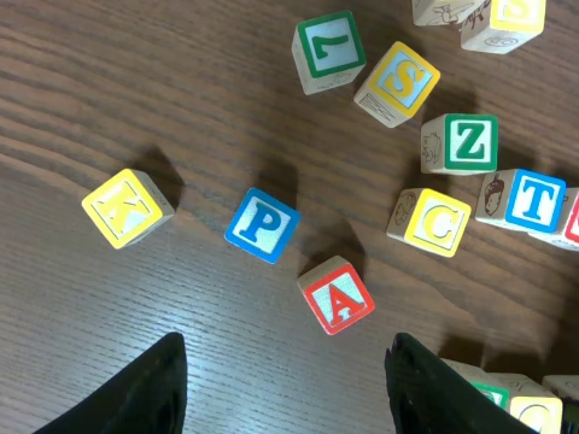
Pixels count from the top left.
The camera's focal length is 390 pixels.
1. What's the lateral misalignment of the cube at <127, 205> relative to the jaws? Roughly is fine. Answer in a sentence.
The left/right gap between the gripper fingers and the cube at <127, 205> measures 8 cm left.
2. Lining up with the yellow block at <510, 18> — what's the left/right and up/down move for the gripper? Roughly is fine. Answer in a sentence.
Aiming the tool tip at the yellow block at <510, 18> without moving forward requires 12 cm right and 8 cm up.
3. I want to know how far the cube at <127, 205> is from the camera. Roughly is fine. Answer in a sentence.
As far as I can tell, the cube at <127, 205> is 19 cm from the camera.
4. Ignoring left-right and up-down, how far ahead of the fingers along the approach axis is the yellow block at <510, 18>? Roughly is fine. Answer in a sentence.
Along where the gripper points, the separation between its tips and the yellow block at <510, 18> is 16 cm.
